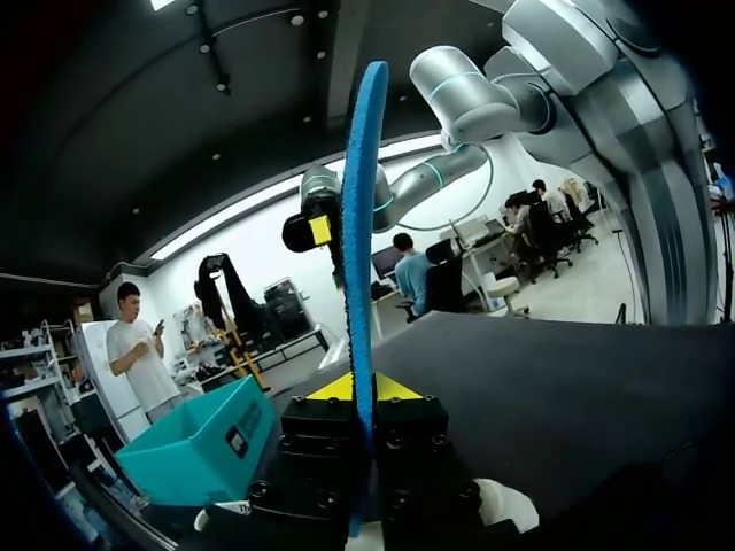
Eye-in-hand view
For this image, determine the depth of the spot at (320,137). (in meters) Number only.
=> 2.930
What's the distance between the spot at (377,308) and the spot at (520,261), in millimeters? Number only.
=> 2360
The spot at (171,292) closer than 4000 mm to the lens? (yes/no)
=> yes
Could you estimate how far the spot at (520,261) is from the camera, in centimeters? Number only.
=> 317.9
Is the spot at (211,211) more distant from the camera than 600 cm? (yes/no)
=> no
